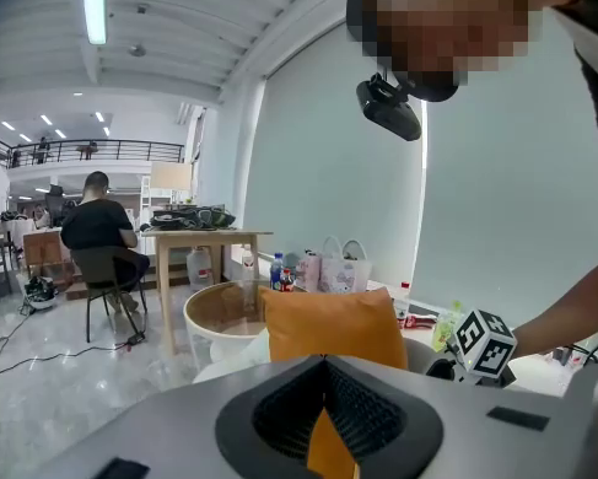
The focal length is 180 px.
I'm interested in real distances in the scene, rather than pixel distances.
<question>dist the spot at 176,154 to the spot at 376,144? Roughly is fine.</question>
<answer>around 736 centimetres</answer>
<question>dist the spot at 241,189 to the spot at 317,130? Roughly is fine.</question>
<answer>around 105 centimetres</answer>
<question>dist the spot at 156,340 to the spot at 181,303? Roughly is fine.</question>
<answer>around 58 centimetres</answer>
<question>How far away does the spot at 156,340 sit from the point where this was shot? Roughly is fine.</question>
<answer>around 108 centimetres</answer>
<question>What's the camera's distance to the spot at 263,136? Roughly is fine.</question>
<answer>around 177 centimetres</answer>
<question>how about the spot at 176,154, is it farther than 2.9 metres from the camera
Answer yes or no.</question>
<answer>yes</answer>
